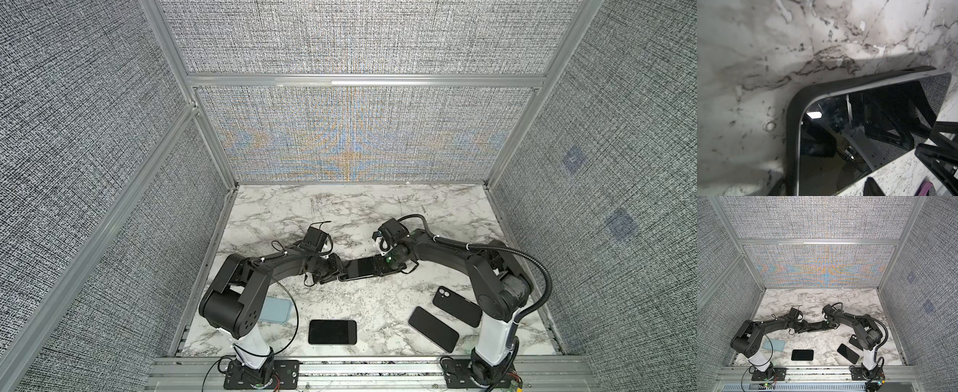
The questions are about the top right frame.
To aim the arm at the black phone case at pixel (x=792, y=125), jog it 0.014 m left and 0.039 m up.
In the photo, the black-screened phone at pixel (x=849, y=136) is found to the right of the gripper.
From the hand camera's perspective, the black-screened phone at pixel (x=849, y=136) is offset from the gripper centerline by 0.021 m up.
